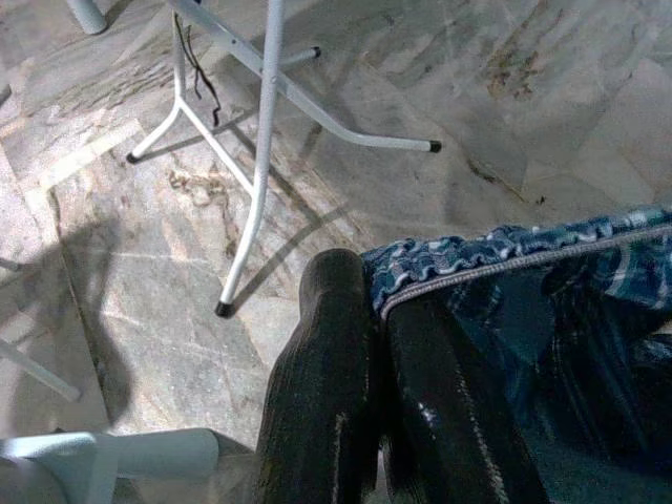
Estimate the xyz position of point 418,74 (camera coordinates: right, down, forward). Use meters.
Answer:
(0.194, -0.447, 1.067)

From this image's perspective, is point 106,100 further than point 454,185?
Yes

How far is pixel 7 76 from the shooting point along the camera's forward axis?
4.571 feet

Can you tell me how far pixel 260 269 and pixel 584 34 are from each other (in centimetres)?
96.6

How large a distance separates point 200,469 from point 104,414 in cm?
24.7

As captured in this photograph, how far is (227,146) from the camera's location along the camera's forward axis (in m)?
1.069

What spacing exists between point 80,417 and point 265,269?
0.445 metres

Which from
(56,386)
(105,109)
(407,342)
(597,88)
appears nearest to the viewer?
(407,342)

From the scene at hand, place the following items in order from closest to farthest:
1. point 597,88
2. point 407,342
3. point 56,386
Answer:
point 407,342 → point 56,386 → point 597,88

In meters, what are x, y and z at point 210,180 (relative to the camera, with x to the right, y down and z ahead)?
(-0.312, -0.172, 1.020)

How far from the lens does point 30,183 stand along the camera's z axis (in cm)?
112.9

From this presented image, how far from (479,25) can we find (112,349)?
117.1 cm

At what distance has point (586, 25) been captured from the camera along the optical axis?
41.59 inches

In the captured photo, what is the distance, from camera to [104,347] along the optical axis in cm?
86.3

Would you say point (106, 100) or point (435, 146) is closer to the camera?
point (435, 146)

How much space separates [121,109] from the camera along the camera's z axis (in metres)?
1.210

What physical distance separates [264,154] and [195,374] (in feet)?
1.405

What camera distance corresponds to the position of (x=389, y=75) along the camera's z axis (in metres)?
1.082

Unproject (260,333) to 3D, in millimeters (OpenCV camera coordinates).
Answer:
(-153, 155, 815)

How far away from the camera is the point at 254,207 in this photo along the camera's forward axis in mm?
789

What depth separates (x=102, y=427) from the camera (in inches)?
31.07

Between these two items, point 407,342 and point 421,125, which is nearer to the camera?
point 407,342

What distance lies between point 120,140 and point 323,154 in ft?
1.907
